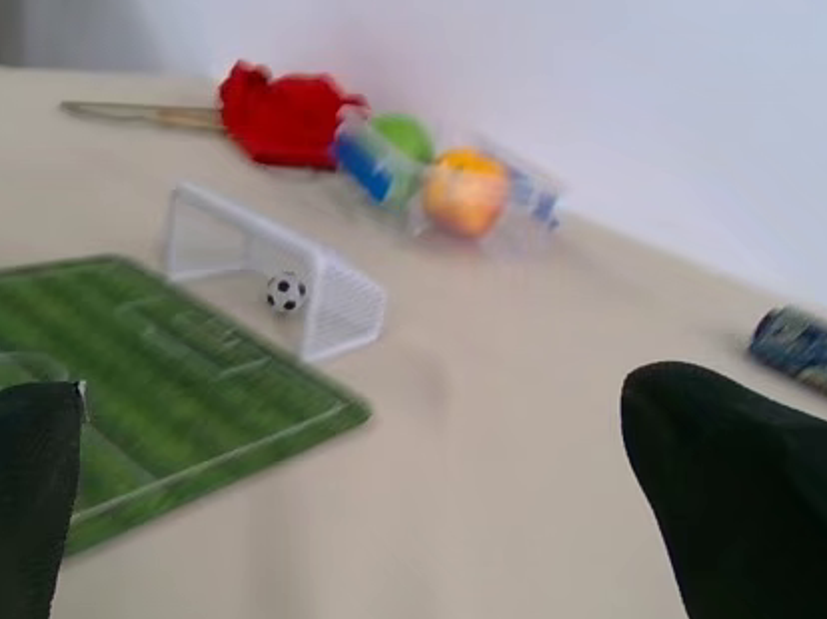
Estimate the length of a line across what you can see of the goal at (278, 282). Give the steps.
True size: about 13.5 cm
Edge pixels: (168, 216), (375, 340)
Size in the image = sqrt((375 - 168)^2 + (340 - 216)^2) = 241 px
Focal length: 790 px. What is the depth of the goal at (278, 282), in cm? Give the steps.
Distance = focal length * true size / size in the image = 790 * 13.5 / 241 = 44.3 cm
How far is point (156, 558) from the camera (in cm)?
25.5
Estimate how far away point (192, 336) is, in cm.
40.1
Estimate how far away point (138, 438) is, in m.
0.309
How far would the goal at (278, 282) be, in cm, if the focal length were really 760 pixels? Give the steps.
Distance = focal length * true size / size in the image = 760 * 13.5 / 241 = 42.6 cm
